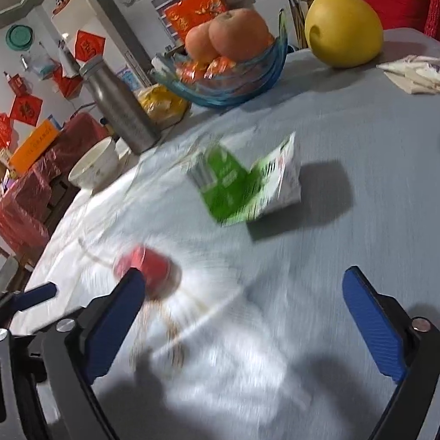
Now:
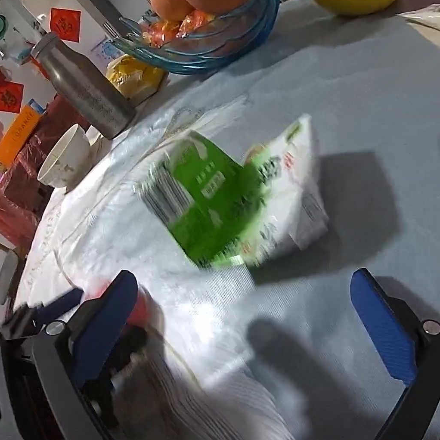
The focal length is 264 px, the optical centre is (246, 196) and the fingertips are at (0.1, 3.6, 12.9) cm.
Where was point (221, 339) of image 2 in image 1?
[225, 274]
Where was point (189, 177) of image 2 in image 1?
[215, 169]
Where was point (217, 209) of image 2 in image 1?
[231, 194]
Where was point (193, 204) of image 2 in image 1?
[217, 184]
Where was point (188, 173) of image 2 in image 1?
[215, 163]
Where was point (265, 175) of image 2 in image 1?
[265, 171]
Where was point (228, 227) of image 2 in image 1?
[238, 204]
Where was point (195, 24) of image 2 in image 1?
[220, 68]
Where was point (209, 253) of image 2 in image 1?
[225, 215]
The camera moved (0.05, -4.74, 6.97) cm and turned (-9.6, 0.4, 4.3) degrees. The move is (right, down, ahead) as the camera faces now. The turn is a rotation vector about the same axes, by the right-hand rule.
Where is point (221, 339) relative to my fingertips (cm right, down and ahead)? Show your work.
Match in image 1: (225, 274)
Lens distortion: too large to triangulate
Depth by eye: about 12.7 cm
Right of the camera: about -1.3 cm
Down from the camera: about 7.7 cm
From the fingertips = (right, down, depth) - fingertips = (-1.3, 7.7, 12.7) - (0.1, 3.6, 12.9) = (-1.4, 4.1, -0.2) cm
Between the fingers? no
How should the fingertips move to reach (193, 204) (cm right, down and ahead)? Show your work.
Match in image 1: (217, 184)
Lens distortion: small
Corrected for the turn = (217, 184) rotated by (9.6, -0.4, -4.3) degrees = (212, 141)
Shift in y = 141 - 204 = -63 px
Pixels from centre = 141 - 196 = -55 px
Depth = (focal length * move down - pixels from centre * move ahead) / shift = (264 * (-4.74) - (-55) * 6.97) / (-63) = (-1251.36 - (-383.35)) / (-63) = -868.01 / (-63) = 13.8 cm
Right of the camera = (x - centre x) * depth / focal length = (193 - 246) * 13.8 / 264 = -2.8 cm
Down from the camera = (y - centre y) * depth / focal length = (204 - 196) * 13.8 / 264 = 0.4 cm
From the fingertips = (right, down, depth) - fingertips = (-2.8, 0.4, 13.8) - (0.1, 3.6, 12.9) = (-2.9, -3.2, 0.9) cm
Between the fingers? no
